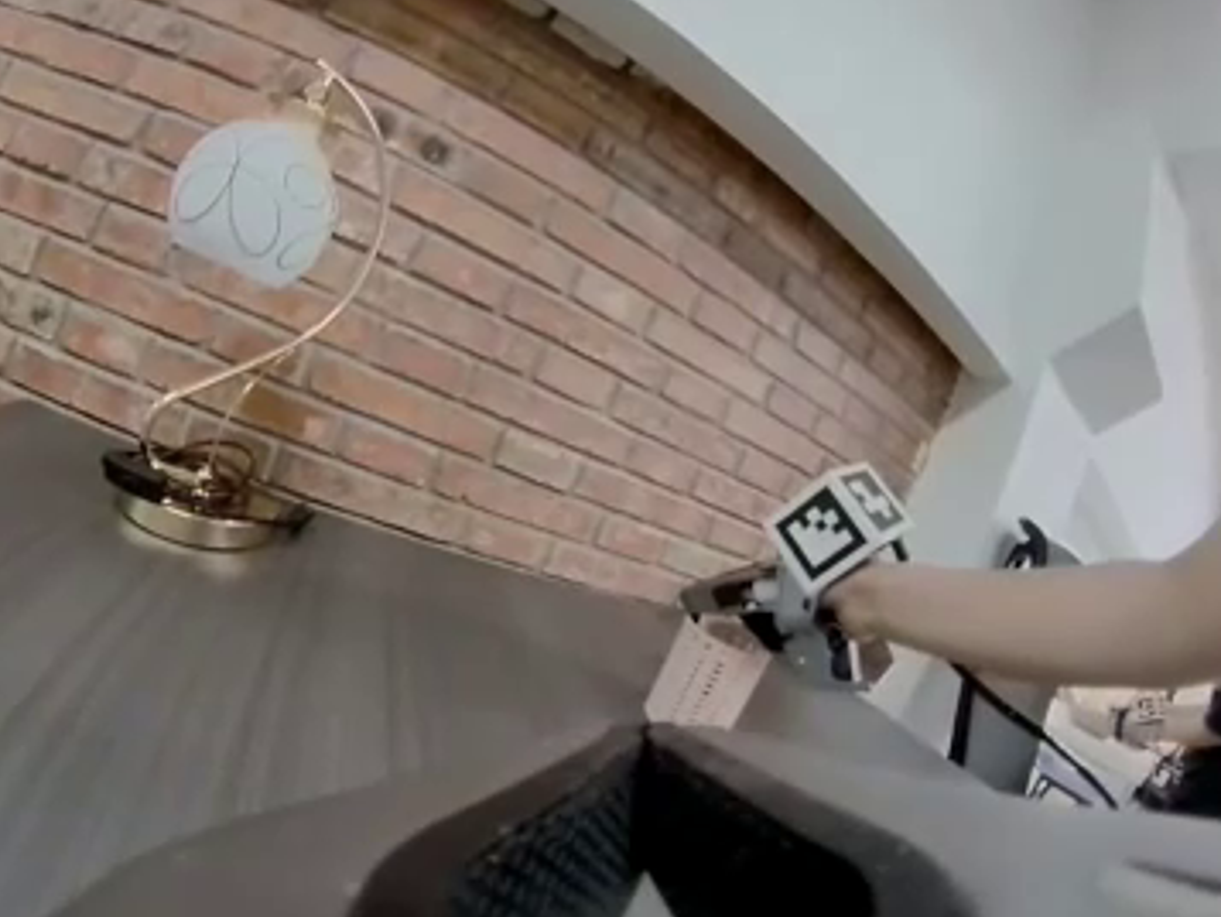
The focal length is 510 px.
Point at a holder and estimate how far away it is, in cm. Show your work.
Location: (706, 675)
Opposite edges: (664, 660), (747, 701)
Apparent size = √((747 - 664)² + (701 - 660)²) = 93 px
True size ≈ 8.4 cm
Depth = focal length · true size / apparent size = 510 · 8.4 / 93 = 46.1 cm
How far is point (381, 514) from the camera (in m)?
0.60
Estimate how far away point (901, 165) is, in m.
0.65
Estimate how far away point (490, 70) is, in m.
0.52
